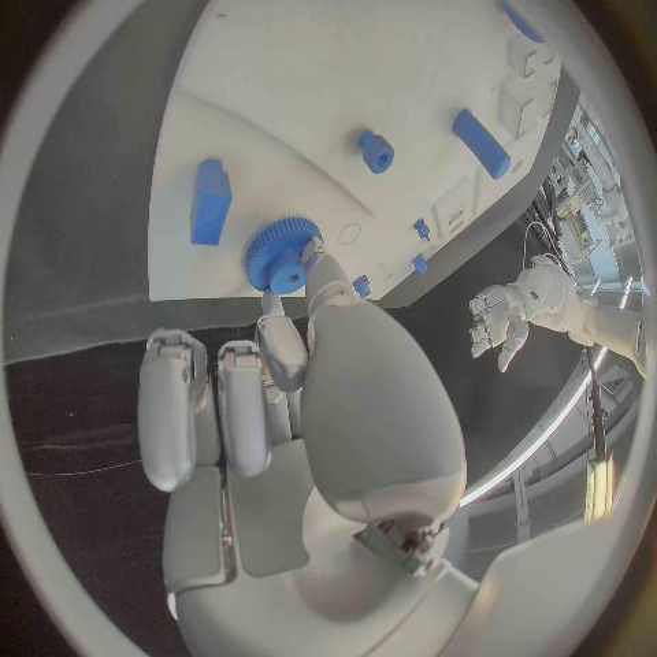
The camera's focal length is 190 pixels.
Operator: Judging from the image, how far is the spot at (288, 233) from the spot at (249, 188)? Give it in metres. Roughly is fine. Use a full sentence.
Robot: The spot at (288, 233) and the spot at (249, 188) sit about 0.03 metres from each other.
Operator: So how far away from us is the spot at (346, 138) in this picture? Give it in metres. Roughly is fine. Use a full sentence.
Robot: The camera is separated from the spot at (346, 138) by 0.07 metres.
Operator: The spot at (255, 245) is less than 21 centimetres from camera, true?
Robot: yes
